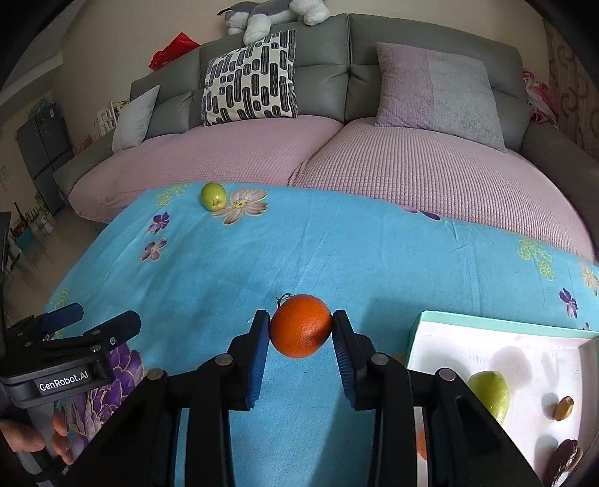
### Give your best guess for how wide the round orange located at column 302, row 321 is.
approximately 3.5 centimeters

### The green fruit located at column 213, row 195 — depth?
approximately 30.3 centimeters

